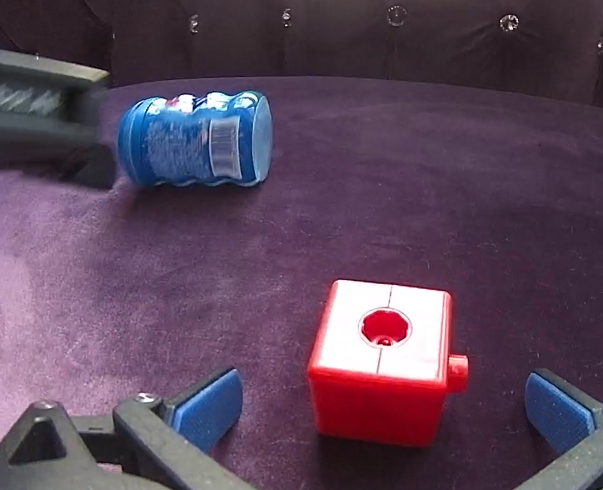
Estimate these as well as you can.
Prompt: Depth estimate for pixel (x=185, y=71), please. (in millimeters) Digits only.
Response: 409

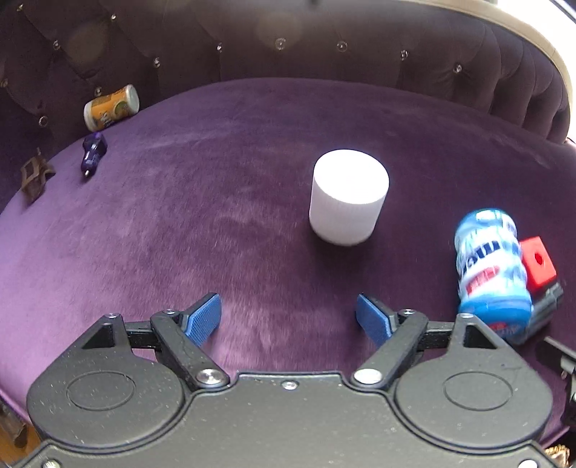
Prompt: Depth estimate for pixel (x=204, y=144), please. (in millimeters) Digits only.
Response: 241

